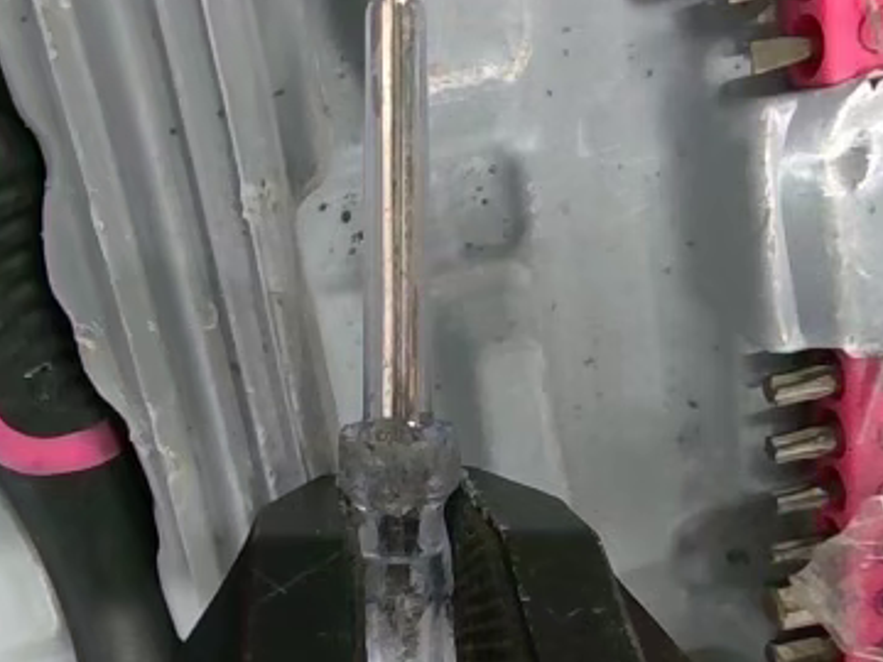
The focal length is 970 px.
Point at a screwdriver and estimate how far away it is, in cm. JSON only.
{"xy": [396, 454], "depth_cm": 9.0}
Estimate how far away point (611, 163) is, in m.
0.112
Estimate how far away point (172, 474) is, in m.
0.108
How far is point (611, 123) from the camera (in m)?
0.110
